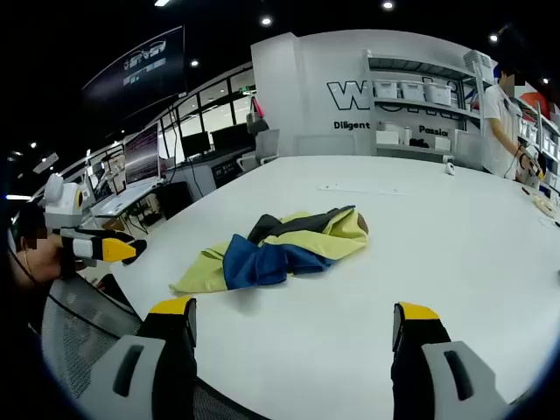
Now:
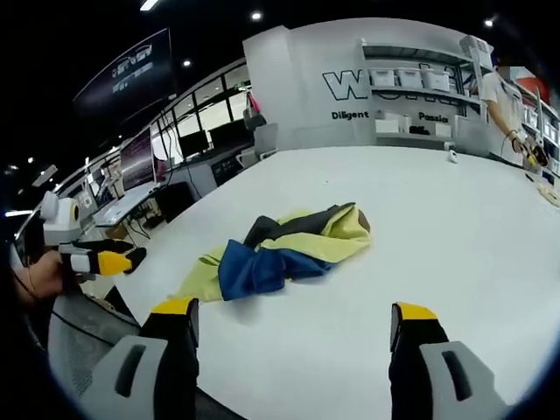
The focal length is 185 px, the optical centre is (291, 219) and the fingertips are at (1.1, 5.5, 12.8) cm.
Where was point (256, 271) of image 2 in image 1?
[259, 264]
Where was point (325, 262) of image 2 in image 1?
[326, 259]
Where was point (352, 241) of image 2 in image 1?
[352, 240]
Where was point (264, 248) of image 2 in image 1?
[268, 243]
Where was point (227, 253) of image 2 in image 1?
[231, 246]
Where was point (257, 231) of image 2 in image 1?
[260, 228]
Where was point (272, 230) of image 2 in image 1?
[275, 228]
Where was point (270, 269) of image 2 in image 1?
[273, 263]
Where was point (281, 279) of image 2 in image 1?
[283, 273]
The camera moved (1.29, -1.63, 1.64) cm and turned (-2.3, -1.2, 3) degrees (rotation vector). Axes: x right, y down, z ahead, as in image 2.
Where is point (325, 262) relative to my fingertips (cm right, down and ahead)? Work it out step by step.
Match in image 1: (326, 259)
Lens distortion: too large to triangulate
Depth ≈ 26.0 cm
Right of the camera ≈ 4.9 cm
Down from the camera ≈ 6.4 cm
Offset = (right, down, depth) − fingertips = (4.9, 6.4, 26.0) − (1.1, 5.5, 12.8) = (3.8, 0.9, 13.2) cm
Between the fingers? no
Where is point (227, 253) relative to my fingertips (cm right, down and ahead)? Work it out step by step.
Match in image 1: (231, 246)
Lens distortion: small
Without the rotation = (231, 246) rotated by (2.3, 1.2, -3) degrees = (237, 241)
Disparity in y = 241 − 253 = -12 px
Pixels from centre = 241 − 219 = 22 px
Depth = (focal length × move down − pixels from centre × move ahead) ÷ disparity = (185 × (-1.63) − 22 × 1.64) ÷ (-12) = (-301.55 − 36.08) ÷ (-12) = -337.63 ÷ (-12) = 28.1 cm
Right of the camera ≈ -10.3 cm
Down from the camera ≈ 5.5 cm
Offset = (right, down, depth) − fingertips = (-10.3, 5.5, 28.1) − (1.1, 5.5, 12.8) = (-11.4, 0.0, 15.3) cm
Between the fingers? no
